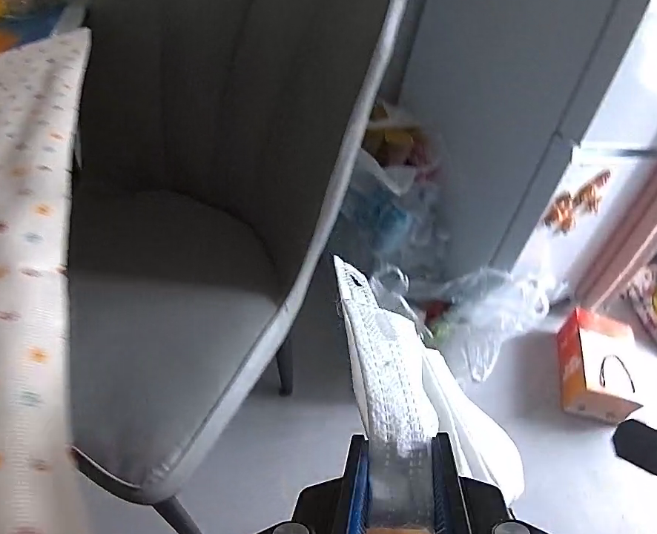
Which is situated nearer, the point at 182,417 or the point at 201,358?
the point at 182,417

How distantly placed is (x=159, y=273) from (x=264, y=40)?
324 mm

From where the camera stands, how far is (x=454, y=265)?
1.09 m

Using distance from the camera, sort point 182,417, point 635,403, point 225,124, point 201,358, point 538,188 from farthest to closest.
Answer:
point 635,403, point 538,188, point 225,124, point 201,358, point 182,417

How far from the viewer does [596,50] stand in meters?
0.61

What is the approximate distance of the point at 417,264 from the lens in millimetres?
1024

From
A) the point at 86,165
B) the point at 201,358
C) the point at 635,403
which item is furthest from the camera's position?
the point at 635,403

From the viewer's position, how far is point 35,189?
0.696ft

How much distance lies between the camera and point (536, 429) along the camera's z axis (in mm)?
950

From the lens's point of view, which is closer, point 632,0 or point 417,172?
point 632,0

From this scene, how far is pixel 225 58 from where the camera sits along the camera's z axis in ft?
1.86

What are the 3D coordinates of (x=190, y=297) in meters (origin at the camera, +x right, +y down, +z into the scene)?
(-0.171, 0.034, 0.547)

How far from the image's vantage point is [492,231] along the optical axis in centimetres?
95.3

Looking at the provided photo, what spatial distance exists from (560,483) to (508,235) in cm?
58.1

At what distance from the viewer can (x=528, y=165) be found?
826mm

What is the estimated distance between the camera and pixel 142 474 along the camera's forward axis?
39.2cm

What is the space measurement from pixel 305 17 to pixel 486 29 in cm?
51.8

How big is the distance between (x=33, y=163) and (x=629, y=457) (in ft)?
1.12

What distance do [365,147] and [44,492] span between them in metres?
1.00

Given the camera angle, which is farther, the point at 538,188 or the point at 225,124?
the point at 538,188

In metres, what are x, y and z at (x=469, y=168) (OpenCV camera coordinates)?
(0.310, -0.228, 0.981)

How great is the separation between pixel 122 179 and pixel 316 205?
0.37 m

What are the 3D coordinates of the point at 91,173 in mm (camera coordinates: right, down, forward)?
(-392, -163, 670)
